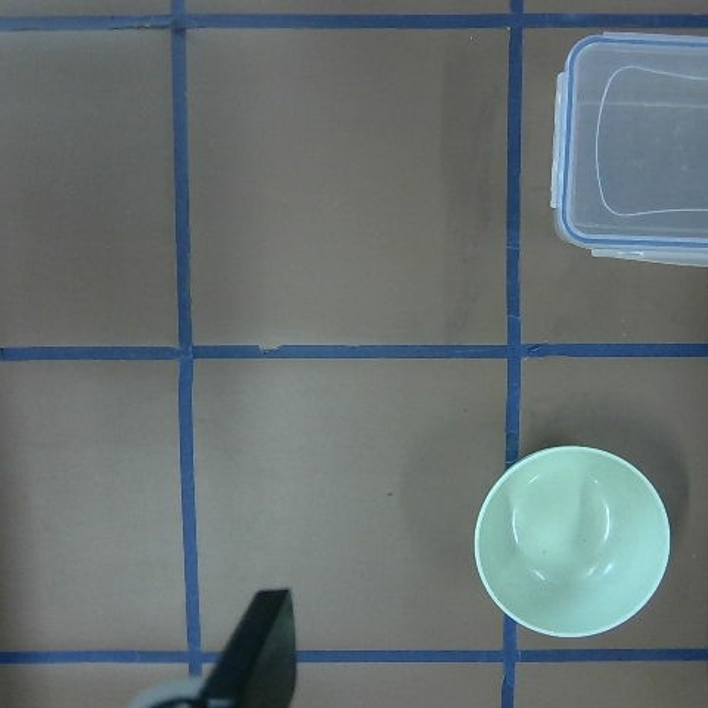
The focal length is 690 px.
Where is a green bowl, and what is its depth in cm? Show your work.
Location: (573, 530)
Edge pixels: (475, 542), (668, 542)
Size in pixels = 668 - 475 = 193 px
Real size: about 13.4 cm
Depth = focal length * real size / size in pixels = 690 * 13.4 / 193 = 47.9 cm
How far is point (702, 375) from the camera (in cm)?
51.9
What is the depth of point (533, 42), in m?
0.50
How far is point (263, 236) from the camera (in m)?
0.51
